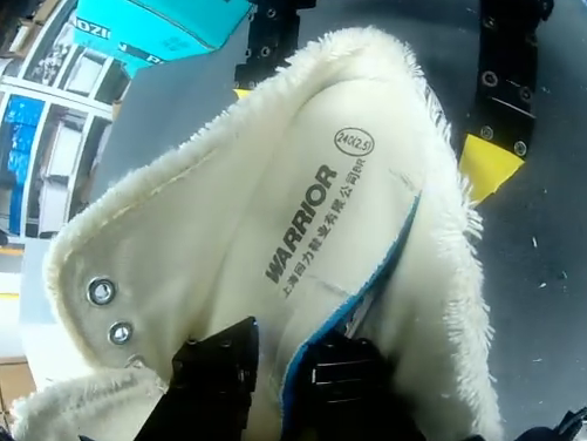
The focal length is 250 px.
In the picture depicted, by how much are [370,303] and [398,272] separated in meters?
0.02

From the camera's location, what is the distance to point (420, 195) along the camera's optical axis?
0.240 feet

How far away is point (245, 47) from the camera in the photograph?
0.17 meters

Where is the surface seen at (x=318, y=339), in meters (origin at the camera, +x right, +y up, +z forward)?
(0.009, -0.041, 0.078)

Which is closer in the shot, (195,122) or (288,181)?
(288,181)

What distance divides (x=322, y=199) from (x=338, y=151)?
0.02 m

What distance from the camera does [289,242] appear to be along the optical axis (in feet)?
0.29

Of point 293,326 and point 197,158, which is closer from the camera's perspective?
point 197,158

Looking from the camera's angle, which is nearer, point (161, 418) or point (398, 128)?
point (161, 418)

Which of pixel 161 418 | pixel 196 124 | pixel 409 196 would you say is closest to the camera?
pixel 161 418

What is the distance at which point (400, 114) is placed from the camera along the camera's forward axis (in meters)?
0.08

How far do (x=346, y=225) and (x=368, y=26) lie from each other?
12.8cm

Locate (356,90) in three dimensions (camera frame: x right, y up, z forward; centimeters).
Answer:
(2.5, 4.9, 8.4)

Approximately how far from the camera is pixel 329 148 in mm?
87

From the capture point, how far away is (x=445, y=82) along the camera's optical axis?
3.60 inches

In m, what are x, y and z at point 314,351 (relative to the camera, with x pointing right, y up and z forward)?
(0.008, -0.043, 0.074)

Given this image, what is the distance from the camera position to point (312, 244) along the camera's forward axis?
8.7 cm

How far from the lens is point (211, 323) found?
0.09 metres

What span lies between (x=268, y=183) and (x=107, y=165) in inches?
14.88

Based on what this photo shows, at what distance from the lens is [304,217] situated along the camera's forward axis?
0.291 ft

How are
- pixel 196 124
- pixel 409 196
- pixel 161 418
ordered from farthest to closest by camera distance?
pixel 196 124, pixel 409 196, pixel 161 418

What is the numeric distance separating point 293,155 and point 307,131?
0.01 metres
